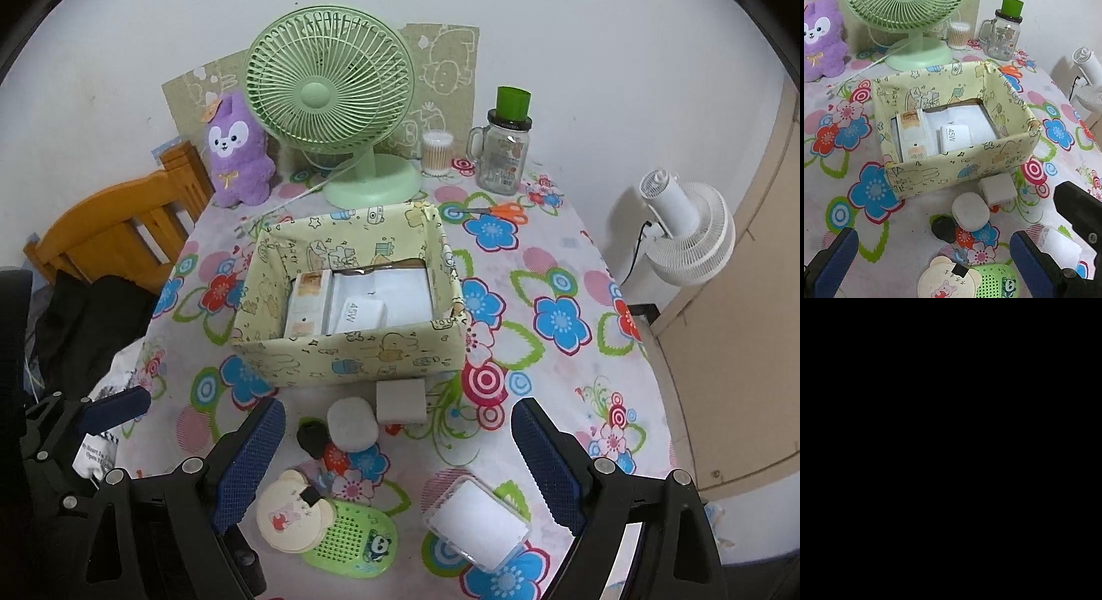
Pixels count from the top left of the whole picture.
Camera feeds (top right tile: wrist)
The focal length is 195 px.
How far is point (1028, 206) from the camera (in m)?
0.275
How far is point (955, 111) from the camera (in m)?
0.339
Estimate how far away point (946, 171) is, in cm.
22.1
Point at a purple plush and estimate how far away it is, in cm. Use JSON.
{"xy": [820, 36], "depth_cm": 30.4}
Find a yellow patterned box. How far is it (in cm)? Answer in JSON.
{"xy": [962, 173], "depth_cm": 24.1}
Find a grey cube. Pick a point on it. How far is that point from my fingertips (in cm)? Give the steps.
Where the fingertips would meet: at (932, 225), depth ≈ 13.1 cm
Grey cube: at (997, 188), depth ≈ 26.0 cm
Forward = object depth - fingertip depth = 26.0 - 13.1 = 12.9 cm
Right of the fingertips ≈ 9.1 cm
Down from the fingertips ≈ -1.5 cm
Total distance = √(forward² + right² + down²) = √(12.9² + 9.1² + (-1.5)²) = 15.9 cm
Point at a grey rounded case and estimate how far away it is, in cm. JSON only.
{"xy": [969, 211], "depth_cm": 25.1}
